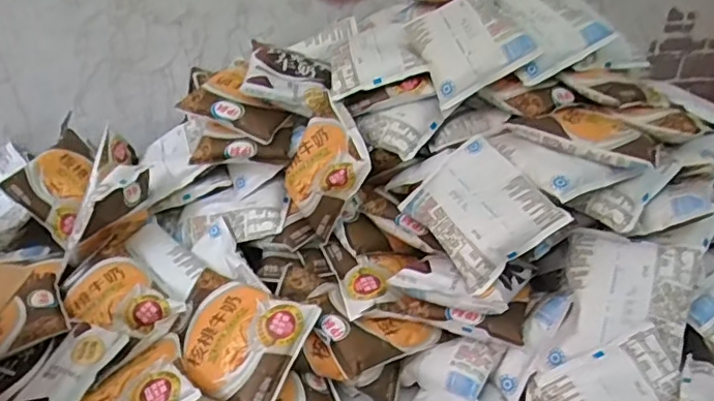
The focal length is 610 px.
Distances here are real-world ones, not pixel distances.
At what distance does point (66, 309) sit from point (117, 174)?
12.6 cm

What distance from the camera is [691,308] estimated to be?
0.473 meters

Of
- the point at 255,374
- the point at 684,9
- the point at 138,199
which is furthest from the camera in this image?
the point at 684,9

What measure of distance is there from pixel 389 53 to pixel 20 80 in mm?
407

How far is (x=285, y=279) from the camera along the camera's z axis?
546 millimetres

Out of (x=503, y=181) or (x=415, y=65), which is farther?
(x=415, y=65)

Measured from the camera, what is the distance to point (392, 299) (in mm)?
505

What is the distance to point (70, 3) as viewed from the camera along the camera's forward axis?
0.654 m

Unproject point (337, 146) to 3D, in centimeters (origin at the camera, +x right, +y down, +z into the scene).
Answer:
(-1.7, -4.9, 54.9)

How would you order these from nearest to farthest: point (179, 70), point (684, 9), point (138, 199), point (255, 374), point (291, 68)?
point (255, 374) < point (138, 199) < point (291, 68) < point (179, 70) < point (684, 9)

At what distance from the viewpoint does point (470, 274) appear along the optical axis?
47.1 cm

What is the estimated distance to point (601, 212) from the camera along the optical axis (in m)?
0.492

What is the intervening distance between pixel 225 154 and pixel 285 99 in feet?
0.258

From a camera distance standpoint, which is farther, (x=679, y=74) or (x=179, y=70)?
(x=679, y=74)

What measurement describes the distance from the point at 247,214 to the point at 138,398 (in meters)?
0.198

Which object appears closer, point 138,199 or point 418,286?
point 418,286

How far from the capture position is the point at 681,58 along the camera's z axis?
3.266ft

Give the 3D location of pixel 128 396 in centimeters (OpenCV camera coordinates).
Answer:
(-16.7, 14.4, 45.0)

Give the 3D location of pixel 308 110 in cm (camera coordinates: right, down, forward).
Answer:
(-4.7, -8.8, 59.0)

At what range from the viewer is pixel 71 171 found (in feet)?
2.123

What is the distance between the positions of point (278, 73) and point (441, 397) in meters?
0.347

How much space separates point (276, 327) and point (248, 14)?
0.410m

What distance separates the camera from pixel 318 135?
1.849 ft
